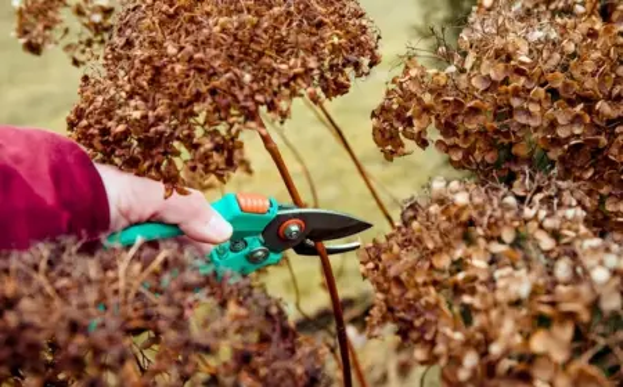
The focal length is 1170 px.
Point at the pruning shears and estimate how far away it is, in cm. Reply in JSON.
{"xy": [258, 232], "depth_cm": 79.9}
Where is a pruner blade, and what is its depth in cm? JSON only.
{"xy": [313, 230], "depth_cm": 81.9}
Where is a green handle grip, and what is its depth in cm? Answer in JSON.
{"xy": [229, 250], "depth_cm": 79.9}
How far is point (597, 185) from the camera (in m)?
0.789
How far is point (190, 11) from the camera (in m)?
0.772
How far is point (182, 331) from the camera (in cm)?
60.9
